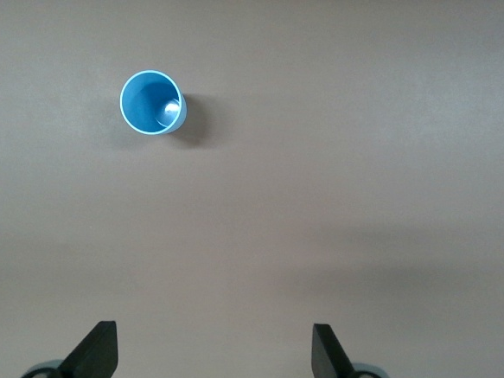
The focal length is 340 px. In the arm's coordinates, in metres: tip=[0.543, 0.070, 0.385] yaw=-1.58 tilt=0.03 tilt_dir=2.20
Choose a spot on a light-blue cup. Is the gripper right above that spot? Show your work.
Light-blue cup: at (152, 99)
Where the gripper would land: (237, 212)
Offset right in the picture: about -0.127 m
Offset up in the picture: about 0.180 m
Picture right, in the arm's axes = (cos(yaw), sin(yaw)) = (cos(-1.58), sin(-1.58)) = (-0.009, -1.000)
Picture up, in the arm's axes = (-sin(yaw), cos(yaw)) = (1.000, -0.009)
Move = offset right * picture right + offset up * picture up = -0.127 * (-0.009, -1.000) + 0.180 * (1.000, -0.009) = (0.181, 0.125) m
Target = tip + move = (0.543, 0.070) + (0.181, 0.125) = (0.724, 0.195) m
Length of the move = sqrt(0.181^2 + 0.125^2) = 0.220 m
Lined up (within 0.02 m)? 0.220 >= 0.02, so no
